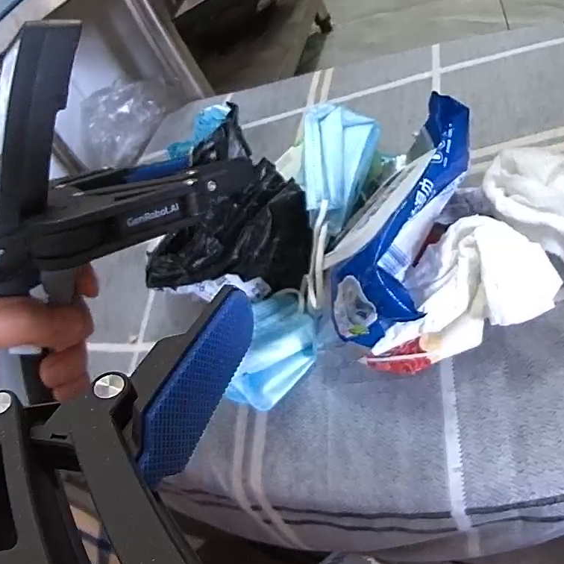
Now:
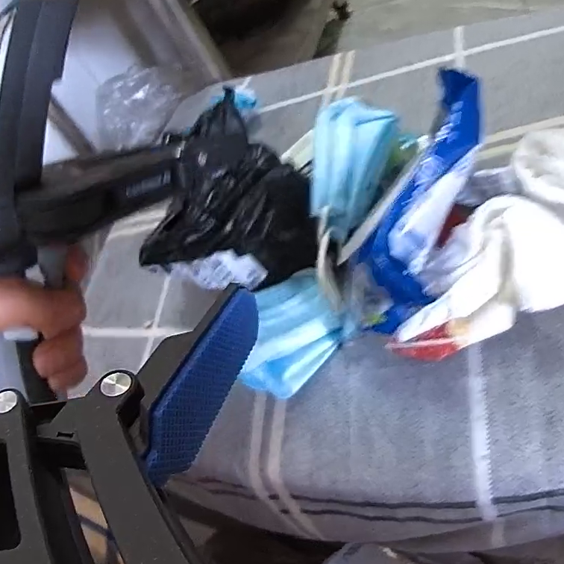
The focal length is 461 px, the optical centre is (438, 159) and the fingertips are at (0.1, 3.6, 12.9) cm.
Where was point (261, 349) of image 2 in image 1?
[242, 363]
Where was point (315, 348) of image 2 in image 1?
[293, 362]
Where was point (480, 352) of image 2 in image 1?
[451, 368]
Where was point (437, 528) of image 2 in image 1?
[413, 538]
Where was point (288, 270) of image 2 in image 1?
[279, 285]
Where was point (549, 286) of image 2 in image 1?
[521, 300]
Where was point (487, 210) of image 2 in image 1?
[458, 228]
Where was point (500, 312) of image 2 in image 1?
[472, 327]
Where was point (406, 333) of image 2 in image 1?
[381, 347]
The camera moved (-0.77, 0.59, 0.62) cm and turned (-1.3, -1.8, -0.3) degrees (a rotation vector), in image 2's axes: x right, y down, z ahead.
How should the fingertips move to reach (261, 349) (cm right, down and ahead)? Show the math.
In image 1: (242, 363)
Lens distortion: too large to triangulate
Estimated depth ≈ 22.2 cm
Right of the camera ≈ -9.6 cm
Down from the camera ≈ 10.3 cm
From the fingertips = (right, down, depth) - fingertips = (-9.6, 10.3, 22.2) - (0.1, 3.6, 12.9) = (-9.7, 6.7, 9.3) cm
Would the fingertips close on that exact spot? no
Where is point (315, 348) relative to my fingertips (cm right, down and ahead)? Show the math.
In image 1: (293, 362)
Lens distortion: too large to triangulate
Estimated depth ≈ 24.0 cm
Right of the camera ≈ -7.0 cm
Down from the camera ≈ 10.7 cm
From the fingertips = (right, down, depth) - fingertips = (-7.0, 10.7, 24.0) - (0.1, 3.6, 12.9) = (-7.1, 7.1, 11.1) cm
Would the fingertips close on that exact spot? no
